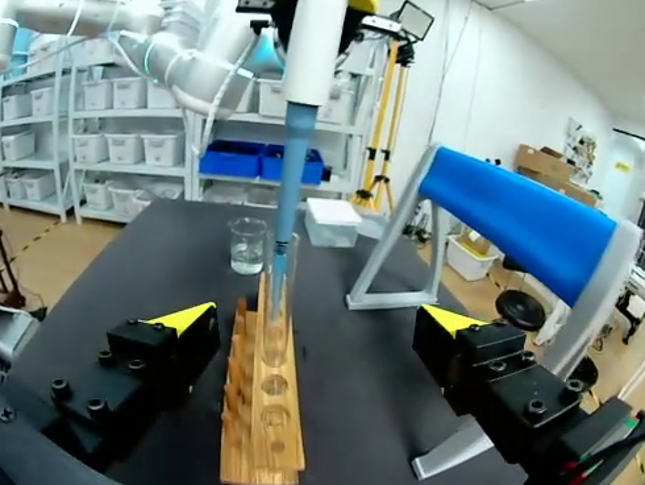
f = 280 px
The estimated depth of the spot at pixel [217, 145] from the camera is 196.3 cm.
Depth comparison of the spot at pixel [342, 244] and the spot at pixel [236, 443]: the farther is the spot at pixel [342, 244].
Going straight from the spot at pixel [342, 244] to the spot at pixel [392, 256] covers 11.6 cm.
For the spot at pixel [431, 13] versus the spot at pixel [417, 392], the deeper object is the spot at pixel [431, 13].
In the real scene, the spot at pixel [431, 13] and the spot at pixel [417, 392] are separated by 289.7 cm, point to point.
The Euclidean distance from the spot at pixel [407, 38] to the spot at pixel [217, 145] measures 160.7 cm.
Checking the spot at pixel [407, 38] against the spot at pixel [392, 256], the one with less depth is the spot at pixel [392, 256].
